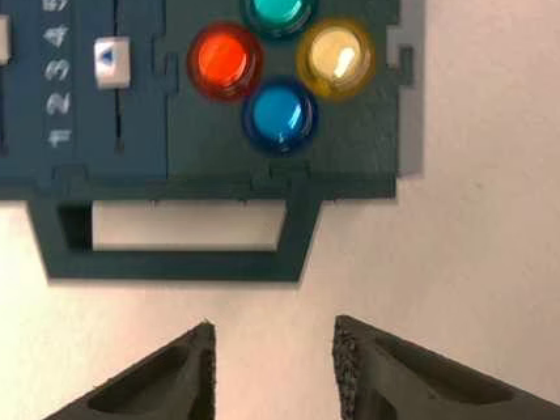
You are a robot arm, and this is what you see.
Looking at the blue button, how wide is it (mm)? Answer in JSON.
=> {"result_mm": 29}
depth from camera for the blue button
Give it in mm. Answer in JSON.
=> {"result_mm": 232}
